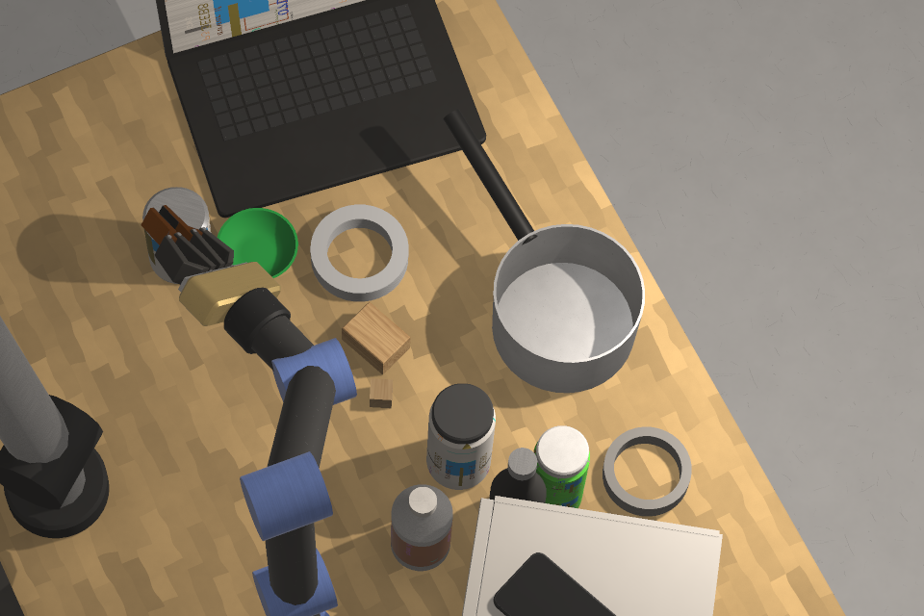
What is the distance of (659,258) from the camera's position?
4.142 metres

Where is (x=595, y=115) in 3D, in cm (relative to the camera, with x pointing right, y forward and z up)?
(20.6, 423.7, 29.7)

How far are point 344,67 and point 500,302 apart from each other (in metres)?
0.352

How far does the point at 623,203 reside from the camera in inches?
164.46

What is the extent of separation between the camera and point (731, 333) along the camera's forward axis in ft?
13.435

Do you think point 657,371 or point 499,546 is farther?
point 657,371

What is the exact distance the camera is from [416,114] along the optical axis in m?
3.240

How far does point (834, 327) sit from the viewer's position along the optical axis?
161.58 inches

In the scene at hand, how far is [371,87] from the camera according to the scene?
325.2 centimetres

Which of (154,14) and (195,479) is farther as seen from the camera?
(154,14)

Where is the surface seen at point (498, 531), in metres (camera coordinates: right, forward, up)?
(0.037, 2.820, -0.230)

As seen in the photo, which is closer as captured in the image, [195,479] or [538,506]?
[538,506]

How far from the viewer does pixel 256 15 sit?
324.7cm

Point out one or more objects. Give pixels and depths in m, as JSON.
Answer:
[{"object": "pot", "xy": [557, 292], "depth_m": 3.161}, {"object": "bottle", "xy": [421, 527], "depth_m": 2.925}]

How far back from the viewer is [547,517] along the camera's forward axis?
2.828m

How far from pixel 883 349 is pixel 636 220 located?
41.9 cm

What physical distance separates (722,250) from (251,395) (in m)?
1.239

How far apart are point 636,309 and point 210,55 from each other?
60.2 centimetres
